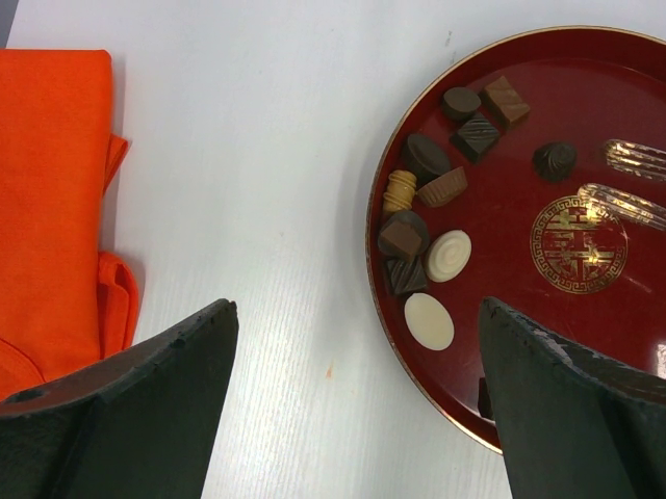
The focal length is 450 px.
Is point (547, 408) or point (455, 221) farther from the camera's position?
point (455, 221)

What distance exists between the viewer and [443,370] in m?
0.302

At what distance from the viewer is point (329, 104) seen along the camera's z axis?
0.332m

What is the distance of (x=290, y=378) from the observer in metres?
0.311

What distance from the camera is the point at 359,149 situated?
32.7 cm

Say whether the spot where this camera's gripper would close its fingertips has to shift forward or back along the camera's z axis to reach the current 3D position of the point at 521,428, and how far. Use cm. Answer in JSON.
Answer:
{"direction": "back", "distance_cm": 4.4}

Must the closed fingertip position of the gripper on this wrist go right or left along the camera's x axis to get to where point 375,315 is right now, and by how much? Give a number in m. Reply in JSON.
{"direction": "right", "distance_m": 0.022}

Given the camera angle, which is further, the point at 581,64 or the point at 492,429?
the point at 581,64

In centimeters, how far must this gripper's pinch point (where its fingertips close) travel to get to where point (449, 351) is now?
17.7

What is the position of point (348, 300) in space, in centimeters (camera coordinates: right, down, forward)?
(1.1, 3.6, 31.5)

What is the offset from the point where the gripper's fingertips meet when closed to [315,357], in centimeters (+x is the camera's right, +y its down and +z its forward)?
(-1.9, 5.5, 16.3)

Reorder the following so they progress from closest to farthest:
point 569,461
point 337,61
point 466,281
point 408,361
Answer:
point 569,461 < point 408,361 < point 466,281 < point 337,61

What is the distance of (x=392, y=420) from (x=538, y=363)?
23.0 cm

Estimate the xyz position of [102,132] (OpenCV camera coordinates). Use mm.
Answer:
(-160, -81, 321)

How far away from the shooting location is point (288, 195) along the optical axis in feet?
1.069

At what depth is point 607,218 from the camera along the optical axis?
30.7 cm

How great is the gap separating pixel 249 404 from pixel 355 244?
0.434 feet

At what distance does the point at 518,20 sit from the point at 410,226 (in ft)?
0.612

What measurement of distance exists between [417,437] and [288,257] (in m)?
0.152

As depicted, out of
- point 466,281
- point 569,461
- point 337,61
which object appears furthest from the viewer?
point 337,61

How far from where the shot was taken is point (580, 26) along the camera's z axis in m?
0.303

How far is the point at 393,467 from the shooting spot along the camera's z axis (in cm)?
30.0

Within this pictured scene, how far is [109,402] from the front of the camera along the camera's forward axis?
75mm

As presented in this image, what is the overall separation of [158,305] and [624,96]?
14.58 inches

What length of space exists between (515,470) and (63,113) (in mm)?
348

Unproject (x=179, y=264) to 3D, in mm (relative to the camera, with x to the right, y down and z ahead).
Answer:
(-108, 11, 325)
